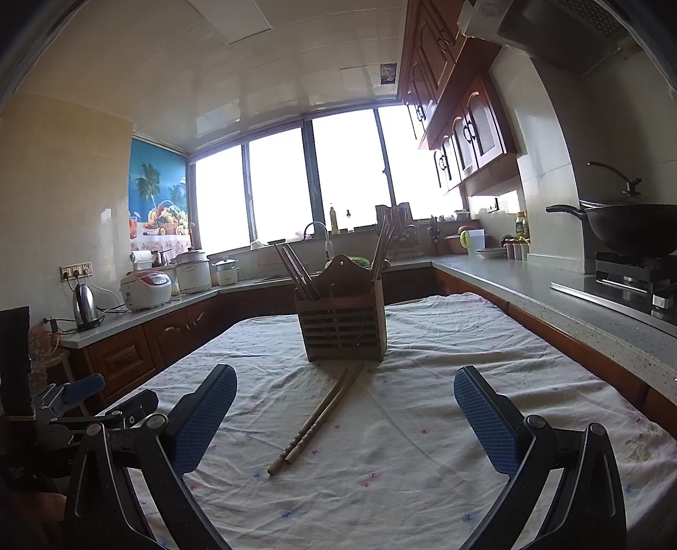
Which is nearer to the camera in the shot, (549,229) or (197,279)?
(549,229)

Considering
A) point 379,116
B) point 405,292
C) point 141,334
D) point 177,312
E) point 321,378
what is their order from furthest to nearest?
1. point 379,116
2. point 405,292
3. point 177,312
4. point 141,334
5. point 321,378

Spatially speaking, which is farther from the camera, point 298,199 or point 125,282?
point 298,199

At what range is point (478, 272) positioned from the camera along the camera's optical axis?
79.4 cm

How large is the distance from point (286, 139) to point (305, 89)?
57.0 centimetres

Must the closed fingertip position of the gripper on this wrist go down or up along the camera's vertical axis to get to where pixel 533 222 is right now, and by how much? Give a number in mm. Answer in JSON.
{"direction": "up", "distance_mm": 301}

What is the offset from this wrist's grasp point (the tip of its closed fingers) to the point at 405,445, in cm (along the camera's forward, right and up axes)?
(9.1, 6.0, -11.8)

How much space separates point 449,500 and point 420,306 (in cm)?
55.4

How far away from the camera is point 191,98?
1.268 m

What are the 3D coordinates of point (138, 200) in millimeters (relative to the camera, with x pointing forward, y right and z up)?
(1450, -1587, 684)

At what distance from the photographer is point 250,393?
356 millimetres

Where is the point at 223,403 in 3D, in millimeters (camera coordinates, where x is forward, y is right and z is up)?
(85, -46, -44)

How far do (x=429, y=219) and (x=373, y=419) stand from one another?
1.941 metres

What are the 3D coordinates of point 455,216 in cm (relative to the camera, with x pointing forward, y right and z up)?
(201.5, 95.4, 61.9)

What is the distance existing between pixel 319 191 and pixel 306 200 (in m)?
0.137

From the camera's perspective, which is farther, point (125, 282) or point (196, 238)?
point (196, 238)

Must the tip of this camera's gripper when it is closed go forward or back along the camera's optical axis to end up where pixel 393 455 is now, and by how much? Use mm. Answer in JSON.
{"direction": "forward", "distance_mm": 80}

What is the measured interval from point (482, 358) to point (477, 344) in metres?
0.057

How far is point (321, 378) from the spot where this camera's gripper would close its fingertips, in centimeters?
28.3

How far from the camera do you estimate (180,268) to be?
150.5 cm

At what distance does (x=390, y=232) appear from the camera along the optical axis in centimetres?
46.0

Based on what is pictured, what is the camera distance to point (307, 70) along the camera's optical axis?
1.346 metres

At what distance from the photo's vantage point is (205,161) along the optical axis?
212.7 centimetres

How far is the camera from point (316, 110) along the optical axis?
6.409 feet

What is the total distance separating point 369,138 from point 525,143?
1.610 metres

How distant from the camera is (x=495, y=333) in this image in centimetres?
43.6

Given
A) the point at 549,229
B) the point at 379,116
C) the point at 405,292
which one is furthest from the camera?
the point at 379,116
